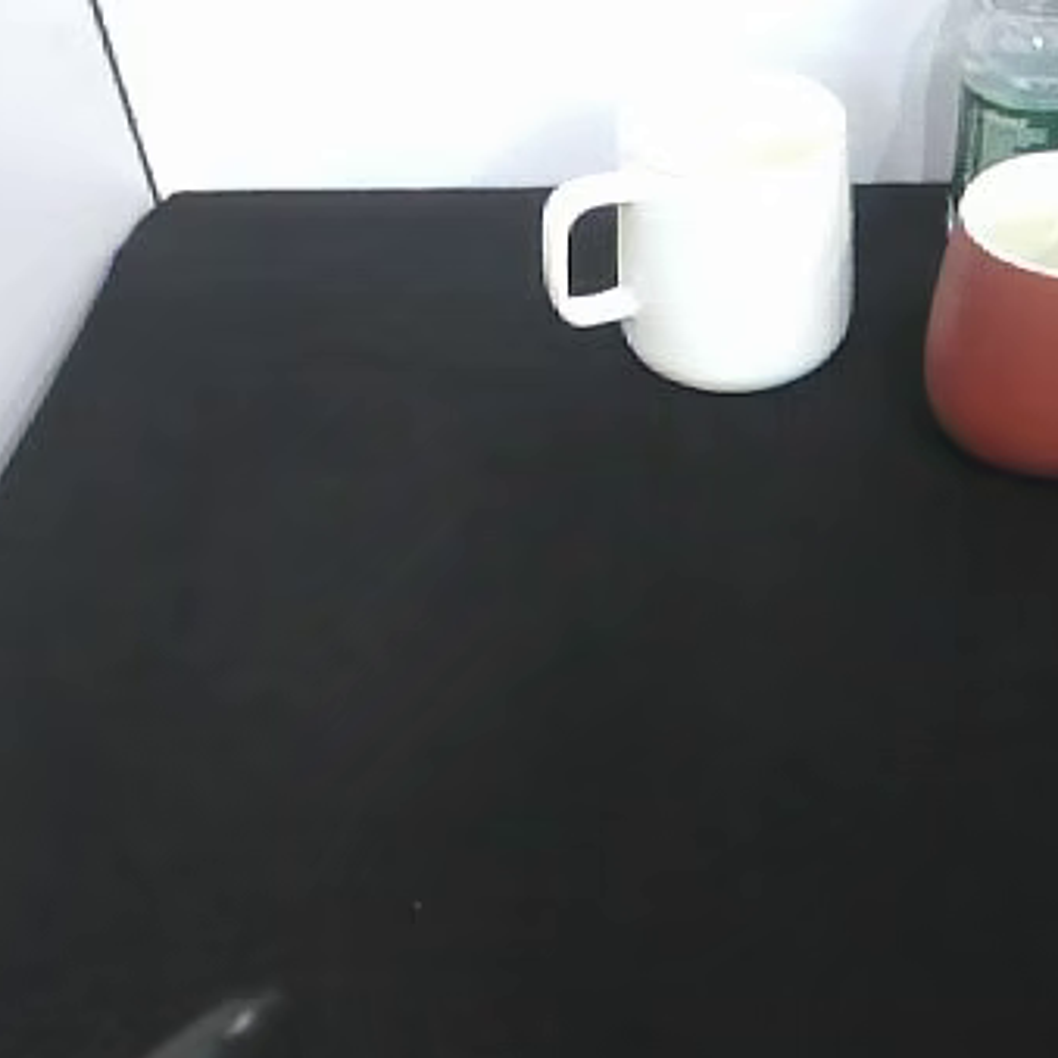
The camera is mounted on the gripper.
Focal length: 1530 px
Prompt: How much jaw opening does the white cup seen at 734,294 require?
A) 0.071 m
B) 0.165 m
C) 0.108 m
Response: C

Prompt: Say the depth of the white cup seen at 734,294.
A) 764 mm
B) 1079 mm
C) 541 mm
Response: C

